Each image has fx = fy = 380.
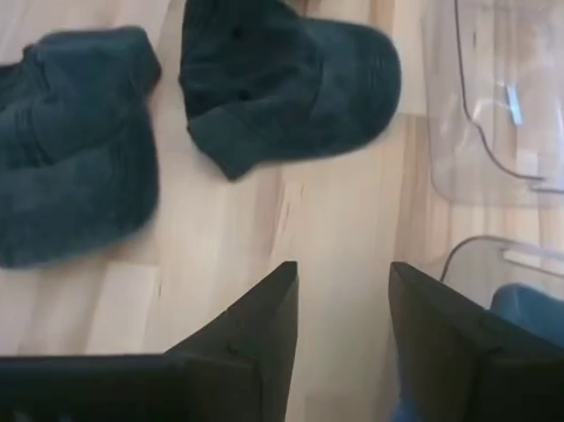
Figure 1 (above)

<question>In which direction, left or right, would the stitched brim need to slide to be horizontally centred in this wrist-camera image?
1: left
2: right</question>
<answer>2: right</answer>
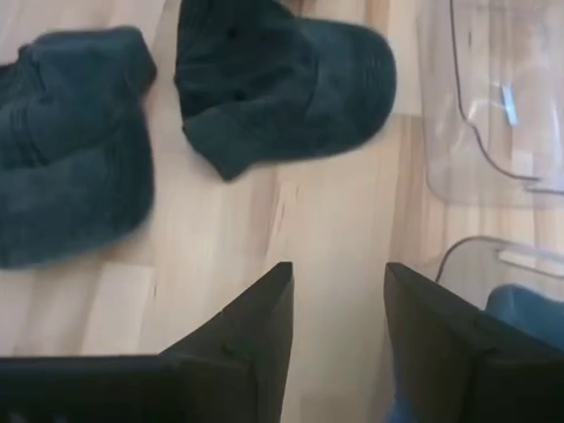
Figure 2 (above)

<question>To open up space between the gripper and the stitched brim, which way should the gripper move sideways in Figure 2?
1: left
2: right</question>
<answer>2: right</answer>
